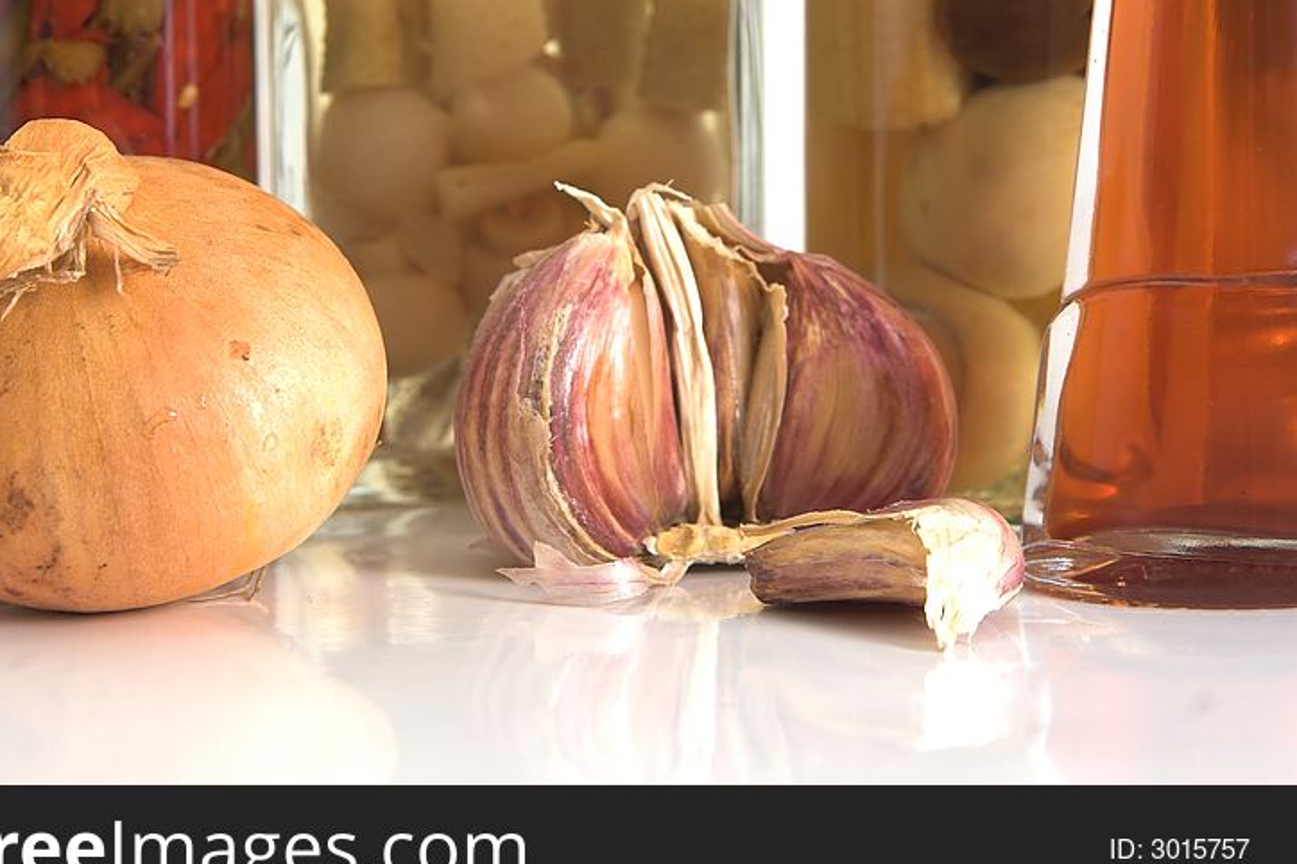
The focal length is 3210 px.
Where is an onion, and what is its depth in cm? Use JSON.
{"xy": [99, 379], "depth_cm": 40.4}
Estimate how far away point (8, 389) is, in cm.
40.4
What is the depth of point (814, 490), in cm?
44.6
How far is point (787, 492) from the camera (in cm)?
44.6
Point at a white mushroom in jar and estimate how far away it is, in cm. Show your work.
Position in the image: (998, 189)
Edges: (964, 282), (1038, 83)
Size in pixels = √((1038 - 964)² + (282 - 83)²) = 212 px
Physical size ≈ 3.1 cm
Distance = focal length · physical size / size in pixels = 3210 · 3.1 / 212 = 46.9 cm
